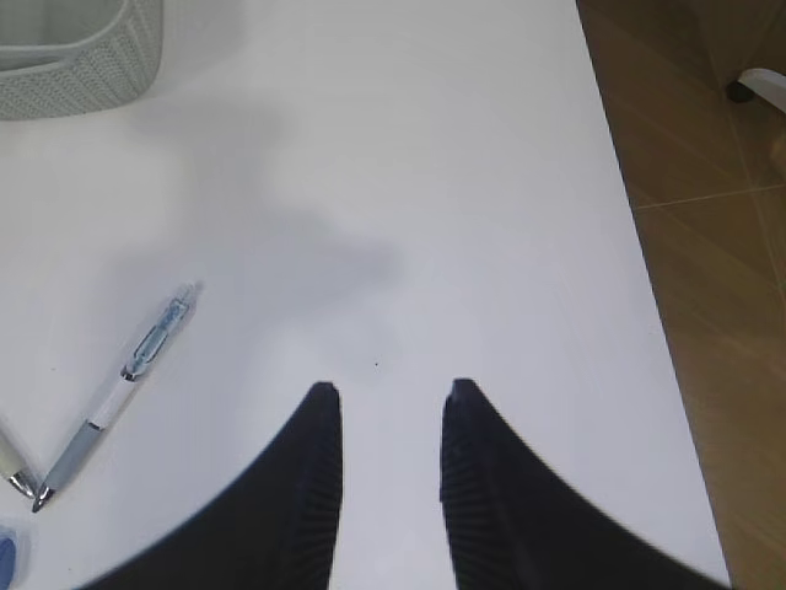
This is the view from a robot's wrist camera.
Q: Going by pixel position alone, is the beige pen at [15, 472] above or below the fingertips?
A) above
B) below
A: B
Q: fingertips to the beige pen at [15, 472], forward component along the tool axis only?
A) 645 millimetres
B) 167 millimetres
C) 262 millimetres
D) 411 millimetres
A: B
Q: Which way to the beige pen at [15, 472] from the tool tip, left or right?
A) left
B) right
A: A
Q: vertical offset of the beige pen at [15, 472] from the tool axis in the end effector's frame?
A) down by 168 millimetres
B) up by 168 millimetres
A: A
